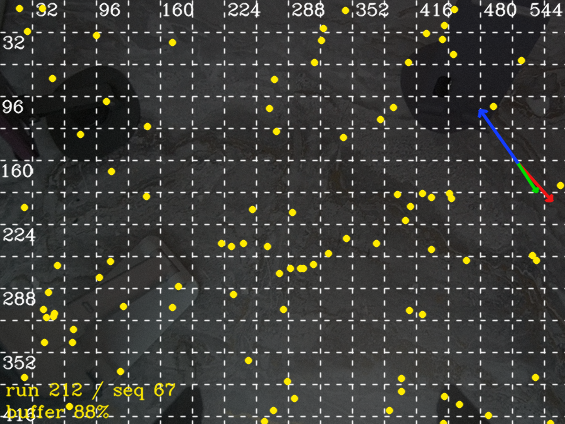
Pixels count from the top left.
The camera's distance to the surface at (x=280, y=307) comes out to 256 mm.
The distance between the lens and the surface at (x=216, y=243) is 273 mm.
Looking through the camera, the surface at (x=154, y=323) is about 261 mm away.
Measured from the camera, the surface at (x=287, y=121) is 287 mm away.
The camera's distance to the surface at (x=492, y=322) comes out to 233 mm.
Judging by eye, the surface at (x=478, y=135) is 263 mm from the camera.
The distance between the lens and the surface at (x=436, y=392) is 229 mm.
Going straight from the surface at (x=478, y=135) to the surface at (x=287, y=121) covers 173 mm.
